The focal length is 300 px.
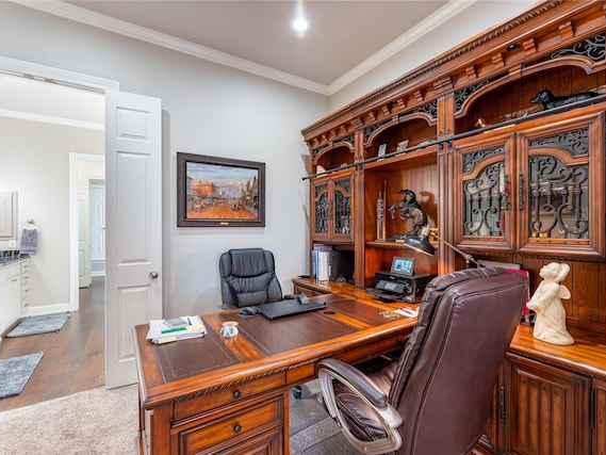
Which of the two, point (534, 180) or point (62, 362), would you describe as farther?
point (62, 362)

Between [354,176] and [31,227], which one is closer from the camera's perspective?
[354,176]

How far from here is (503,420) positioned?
5.18ft

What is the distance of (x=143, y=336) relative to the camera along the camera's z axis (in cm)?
159

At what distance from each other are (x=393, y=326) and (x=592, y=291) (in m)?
1.16

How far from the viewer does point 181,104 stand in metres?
3.01

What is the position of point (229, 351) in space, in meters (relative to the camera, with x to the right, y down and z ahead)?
(-0.33, 0.57, 1.40)

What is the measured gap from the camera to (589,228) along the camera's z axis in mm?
1428

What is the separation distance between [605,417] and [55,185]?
6.50 metres

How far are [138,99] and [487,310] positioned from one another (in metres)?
3.00

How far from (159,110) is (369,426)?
2.87 metres

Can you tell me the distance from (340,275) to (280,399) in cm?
206

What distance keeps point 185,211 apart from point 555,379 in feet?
9.82

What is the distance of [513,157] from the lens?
1.71 metres

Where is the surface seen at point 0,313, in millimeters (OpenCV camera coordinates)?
(-3596, 1030, 3761)

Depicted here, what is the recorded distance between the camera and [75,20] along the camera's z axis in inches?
101

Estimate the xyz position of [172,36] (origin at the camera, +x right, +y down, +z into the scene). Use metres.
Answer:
(-1.23, -1.79, 2.90)

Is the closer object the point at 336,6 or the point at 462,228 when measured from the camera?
the point at 462,228

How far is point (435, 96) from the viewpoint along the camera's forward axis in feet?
7.14

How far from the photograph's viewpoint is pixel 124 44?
9.07ft

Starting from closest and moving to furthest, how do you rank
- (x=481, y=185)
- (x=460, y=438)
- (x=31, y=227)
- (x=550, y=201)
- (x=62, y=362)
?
(x=460, y=438)
(x=550, y=201)
(x=481, y=185)
(x=62, y=362)
(x=31, y=227)

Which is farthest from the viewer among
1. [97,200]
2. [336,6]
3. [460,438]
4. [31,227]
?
[97,200]

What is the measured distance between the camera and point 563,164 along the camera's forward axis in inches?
60.1
